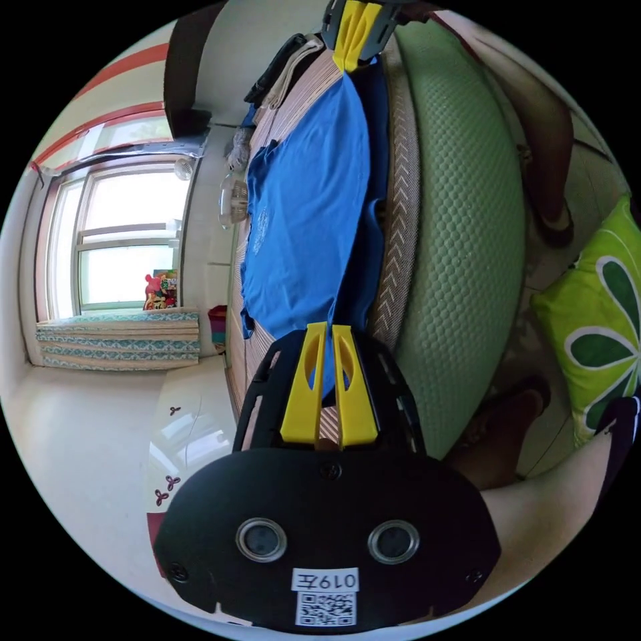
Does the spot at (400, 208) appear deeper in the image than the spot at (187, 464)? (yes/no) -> no
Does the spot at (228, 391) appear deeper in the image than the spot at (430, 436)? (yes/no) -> yes
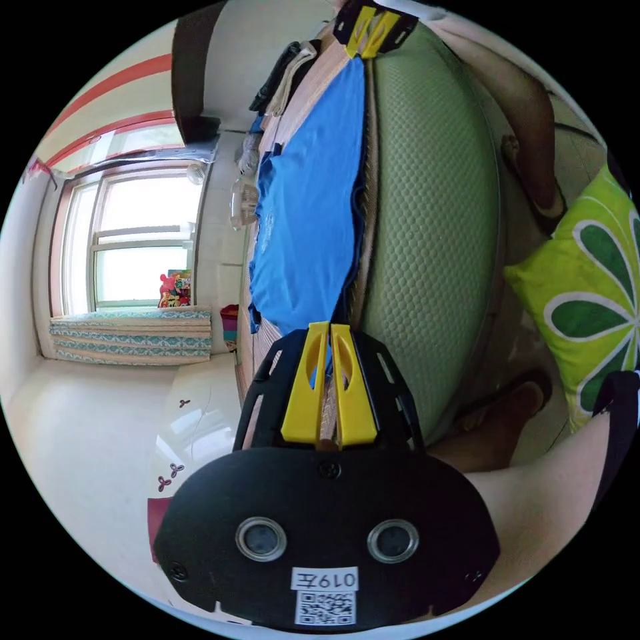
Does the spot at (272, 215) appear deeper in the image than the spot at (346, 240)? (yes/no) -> yes
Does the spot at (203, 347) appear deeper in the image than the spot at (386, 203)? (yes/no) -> yes
